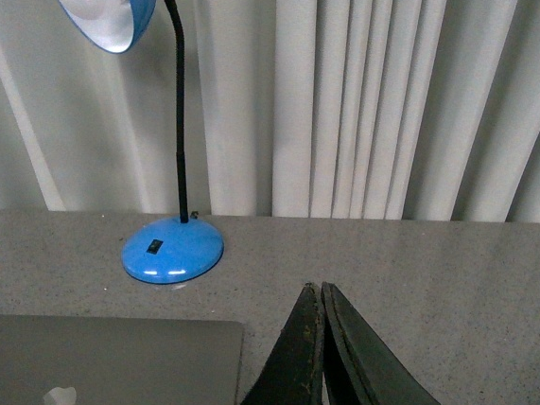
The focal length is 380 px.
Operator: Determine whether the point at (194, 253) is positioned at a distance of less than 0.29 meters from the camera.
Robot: No
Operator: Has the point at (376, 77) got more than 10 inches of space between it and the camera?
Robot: Yes
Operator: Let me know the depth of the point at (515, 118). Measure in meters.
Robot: I'd estimate 0.519 meters.
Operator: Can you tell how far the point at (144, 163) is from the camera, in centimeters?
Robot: 58.5 centimeters or so.
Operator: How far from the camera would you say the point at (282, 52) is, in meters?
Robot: That's 0.488 meters.
